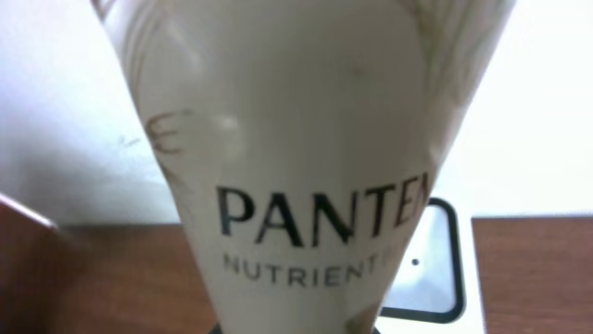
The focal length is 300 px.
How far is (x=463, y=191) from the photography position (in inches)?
10.89

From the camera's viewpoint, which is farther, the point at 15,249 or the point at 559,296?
the point at 15,249

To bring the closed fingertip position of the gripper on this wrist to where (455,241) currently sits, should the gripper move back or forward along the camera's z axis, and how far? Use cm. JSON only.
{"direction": "forward", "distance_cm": 11.1}

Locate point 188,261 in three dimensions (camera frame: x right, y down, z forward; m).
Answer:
(-0.151, 0.136, 0.429)

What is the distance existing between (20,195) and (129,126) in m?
0.459

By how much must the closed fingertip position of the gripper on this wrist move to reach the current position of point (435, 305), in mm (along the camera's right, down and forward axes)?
(94, 58, 102)

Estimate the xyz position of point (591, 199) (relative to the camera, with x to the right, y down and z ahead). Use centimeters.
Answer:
(24.6, 2.7, 24.6)

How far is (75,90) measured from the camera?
1.002 ft

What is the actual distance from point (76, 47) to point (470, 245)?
1.162ft

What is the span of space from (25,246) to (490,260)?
2.720 ft

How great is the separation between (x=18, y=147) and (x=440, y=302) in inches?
22.46

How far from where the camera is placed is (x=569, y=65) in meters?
0.175

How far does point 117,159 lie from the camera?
15.33 inches

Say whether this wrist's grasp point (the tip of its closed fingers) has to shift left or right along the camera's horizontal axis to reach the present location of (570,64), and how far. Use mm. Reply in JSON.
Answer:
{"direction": "right", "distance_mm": 162}

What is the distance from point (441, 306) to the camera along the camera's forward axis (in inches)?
7.70

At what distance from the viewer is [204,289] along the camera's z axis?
1.255 feet

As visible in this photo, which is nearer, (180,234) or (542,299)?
(542,299)

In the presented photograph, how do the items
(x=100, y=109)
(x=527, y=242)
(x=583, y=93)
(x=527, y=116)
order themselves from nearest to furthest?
(x=583, y=93)
(x=527, y=116)
(x=527, y=242)
(x=100, y=109)

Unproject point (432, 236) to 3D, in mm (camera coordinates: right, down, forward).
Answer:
(99, 50, 215)

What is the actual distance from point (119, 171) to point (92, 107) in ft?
0.386

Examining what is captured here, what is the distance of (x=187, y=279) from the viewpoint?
1.329 feet

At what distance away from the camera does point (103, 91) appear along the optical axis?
0.296 m

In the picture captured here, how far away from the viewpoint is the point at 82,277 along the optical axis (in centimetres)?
51.5

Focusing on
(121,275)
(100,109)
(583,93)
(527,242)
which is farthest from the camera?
(121,275)

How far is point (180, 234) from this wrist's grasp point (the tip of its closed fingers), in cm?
43.0

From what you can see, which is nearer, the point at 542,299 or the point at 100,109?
the point at 542,299

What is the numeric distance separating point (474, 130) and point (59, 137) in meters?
0.467
